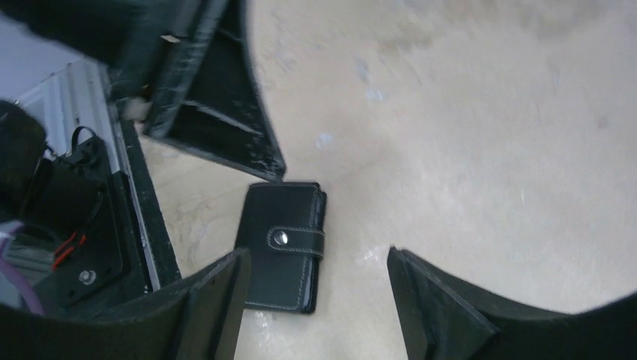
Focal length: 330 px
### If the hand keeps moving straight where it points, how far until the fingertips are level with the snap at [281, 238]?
roughly 3.0 in

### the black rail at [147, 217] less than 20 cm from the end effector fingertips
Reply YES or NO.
NO

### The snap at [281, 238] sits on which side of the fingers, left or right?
left

